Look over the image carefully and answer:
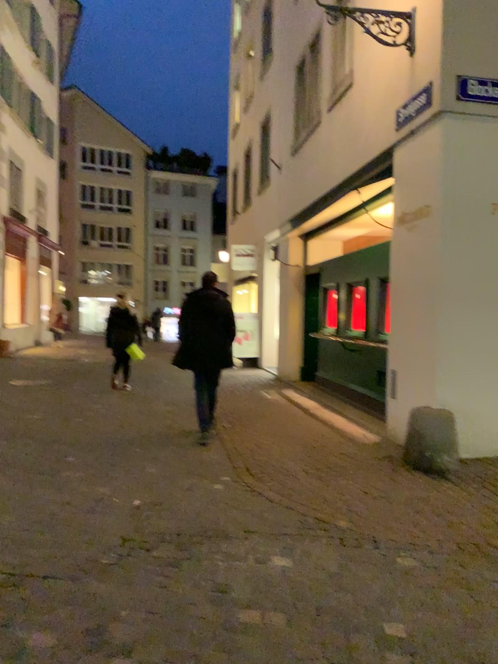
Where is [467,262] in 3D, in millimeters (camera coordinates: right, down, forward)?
(1889, -541, 4762)

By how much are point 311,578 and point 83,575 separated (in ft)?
3.54

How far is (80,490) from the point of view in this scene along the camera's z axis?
374 centimetres

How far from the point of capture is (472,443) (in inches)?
185

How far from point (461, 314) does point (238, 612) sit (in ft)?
11.0

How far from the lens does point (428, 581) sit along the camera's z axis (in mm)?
2686

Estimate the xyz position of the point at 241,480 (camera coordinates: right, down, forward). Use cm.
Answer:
(-5, 117, 416)

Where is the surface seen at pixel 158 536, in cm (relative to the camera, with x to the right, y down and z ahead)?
(-50, 117, 305)

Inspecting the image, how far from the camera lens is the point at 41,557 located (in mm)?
2744

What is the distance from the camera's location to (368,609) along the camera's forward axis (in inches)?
94.6

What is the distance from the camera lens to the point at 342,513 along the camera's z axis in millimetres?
3508

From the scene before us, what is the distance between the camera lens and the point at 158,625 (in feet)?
7.29

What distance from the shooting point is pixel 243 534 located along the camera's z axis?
314 cm

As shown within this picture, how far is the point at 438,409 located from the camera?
4844 millimetres

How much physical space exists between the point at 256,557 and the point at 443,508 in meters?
1.50
